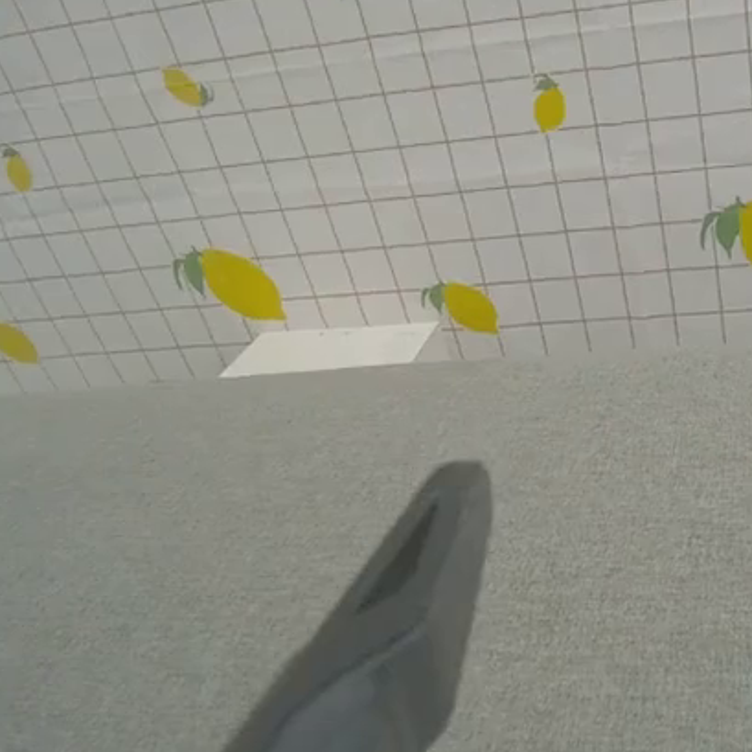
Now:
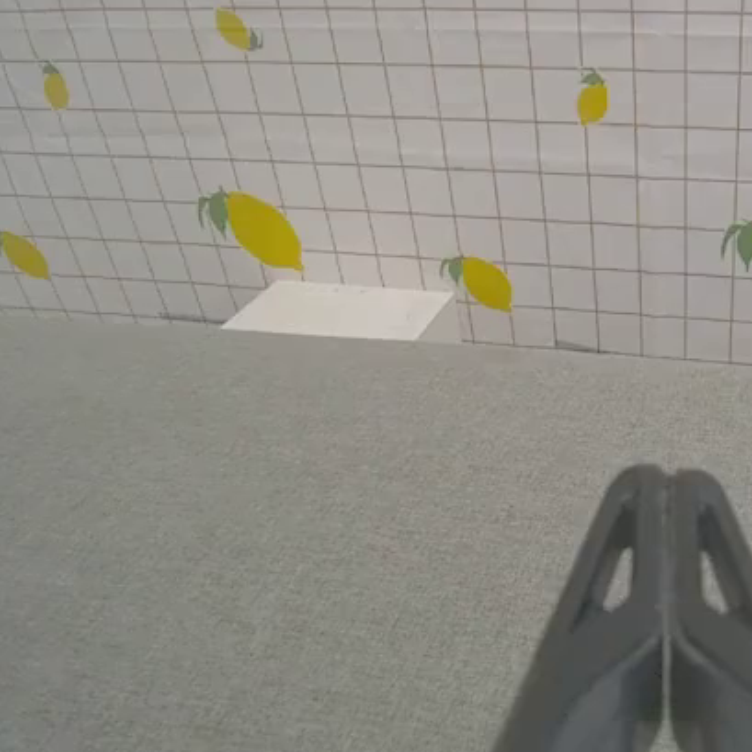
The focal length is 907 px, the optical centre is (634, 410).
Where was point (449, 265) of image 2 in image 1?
[430, 294]
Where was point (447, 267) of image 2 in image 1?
[428, 296]
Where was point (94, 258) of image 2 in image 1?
[79, 335]
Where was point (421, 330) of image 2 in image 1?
[406, 361]
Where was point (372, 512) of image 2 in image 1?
[327, 541]
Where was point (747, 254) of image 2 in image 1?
[727, 241]
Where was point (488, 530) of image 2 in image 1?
hidden
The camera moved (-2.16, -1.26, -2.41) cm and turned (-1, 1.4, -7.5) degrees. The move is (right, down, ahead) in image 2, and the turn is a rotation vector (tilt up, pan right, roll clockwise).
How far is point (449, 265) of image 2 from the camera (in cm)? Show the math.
Match in image 1: (430, 294)
Lens distortion: small
Without the rotation = (430, 294) rotated by (1, -1.4, 7.5) degrees = (424, 250)
Shift in x = 424 - 449 = -25 px
Pixels from centre = 424 - 634 = -210 px
Depth = (focal length * move right - pixels from centre * move ahead) / shift = (907 * (-2.16) - (-210) * (-2.41)) / (-25) = (-1959.12 - 506.1) / (-25) = -2465.22 / (-25) = 98.6 cm
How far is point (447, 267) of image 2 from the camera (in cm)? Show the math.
Match in image 1: (428, 296)
Lens distortion: small
Without the rotation = (428, 296) rotated by (1, -1.4, 7.5) degrees = (422, 252)
Shift in x = 422 - 447 = -25 px
Pixels from centre = 422 - 634 = -212 px
Depth = (focal length * move right - pixels from centre * move ahead) / shift = (907 * (-2.16) - (-212) * (-2.41)) / (-25) = (-1959.12 - 510.92) / (-25) = -2470.04 / (-25) = 98.8 cm
